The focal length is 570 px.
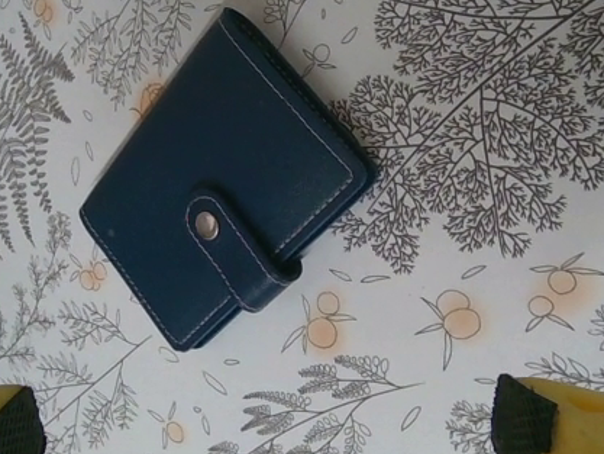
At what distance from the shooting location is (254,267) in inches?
7.23

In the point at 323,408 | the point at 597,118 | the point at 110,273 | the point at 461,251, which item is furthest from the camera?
the point at 110,273

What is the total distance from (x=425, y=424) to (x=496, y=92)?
0.104 metres

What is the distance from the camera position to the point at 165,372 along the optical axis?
9.36 inches

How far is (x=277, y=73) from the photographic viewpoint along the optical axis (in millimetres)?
172

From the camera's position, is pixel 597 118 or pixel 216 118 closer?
pixel 597 118

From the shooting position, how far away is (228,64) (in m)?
0.179

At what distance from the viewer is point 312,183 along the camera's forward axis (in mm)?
174

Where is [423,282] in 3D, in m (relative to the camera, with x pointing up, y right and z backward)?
(-0.017, 0.037, -0.177)

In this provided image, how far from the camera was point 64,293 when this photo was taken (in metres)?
0.263

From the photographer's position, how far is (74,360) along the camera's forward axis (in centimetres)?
26.7

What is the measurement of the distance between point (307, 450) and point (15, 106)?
20.4cm

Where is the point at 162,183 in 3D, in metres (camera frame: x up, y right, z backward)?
(0.016, -0.050, -0.201)

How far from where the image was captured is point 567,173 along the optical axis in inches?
6.02

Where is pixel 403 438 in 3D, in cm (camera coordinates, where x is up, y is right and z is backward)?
(-6.8, 3.2, -18.9)

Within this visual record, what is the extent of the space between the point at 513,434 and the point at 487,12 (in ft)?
0.367

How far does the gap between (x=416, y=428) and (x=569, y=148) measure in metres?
0.097

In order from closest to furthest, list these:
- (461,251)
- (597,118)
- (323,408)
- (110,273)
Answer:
(597,118) < (461,251) < (323,408) < (110,273)

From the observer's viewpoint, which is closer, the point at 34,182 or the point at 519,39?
the point at 519,39

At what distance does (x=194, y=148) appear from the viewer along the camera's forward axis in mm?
192

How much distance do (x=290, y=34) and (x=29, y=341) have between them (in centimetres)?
20.8

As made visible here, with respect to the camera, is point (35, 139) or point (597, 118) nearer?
point (597, 118)

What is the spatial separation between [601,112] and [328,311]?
0.101 metres
